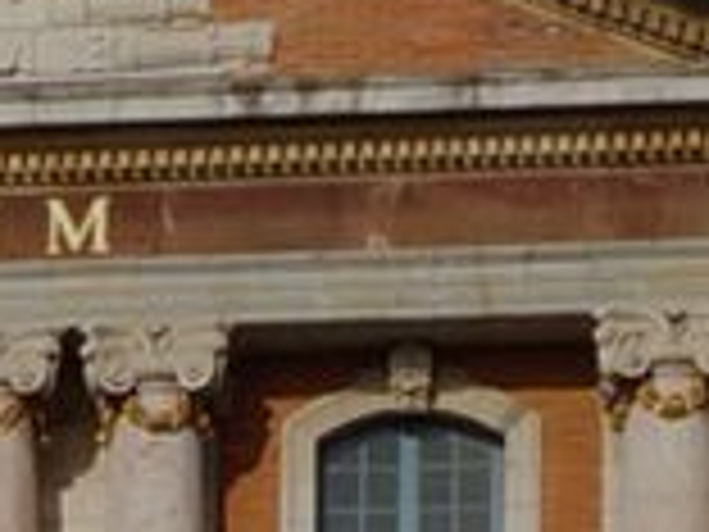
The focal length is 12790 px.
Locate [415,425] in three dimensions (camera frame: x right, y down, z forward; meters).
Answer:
(0.20, 0.52, 42.39)

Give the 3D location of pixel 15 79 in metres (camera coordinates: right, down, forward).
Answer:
(-1.10, -0.61, 41.81)

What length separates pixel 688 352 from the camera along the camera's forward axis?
41.2 m

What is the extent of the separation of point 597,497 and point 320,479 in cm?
101

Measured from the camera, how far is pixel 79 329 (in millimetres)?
41867

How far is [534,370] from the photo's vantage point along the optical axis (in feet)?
138

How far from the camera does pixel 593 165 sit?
4150 cm

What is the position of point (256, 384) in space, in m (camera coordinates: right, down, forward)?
(-0.32, 0.39, 42.30)

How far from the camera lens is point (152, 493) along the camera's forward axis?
137 feet

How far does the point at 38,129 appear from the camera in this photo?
1634 inches

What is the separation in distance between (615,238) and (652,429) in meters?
0.63

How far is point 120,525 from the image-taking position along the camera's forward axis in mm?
41789

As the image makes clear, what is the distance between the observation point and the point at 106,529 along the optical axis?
138 ft

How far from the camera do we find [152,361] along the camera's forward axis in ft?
137

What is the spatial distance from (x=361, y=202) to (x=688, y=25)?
1.20 meters
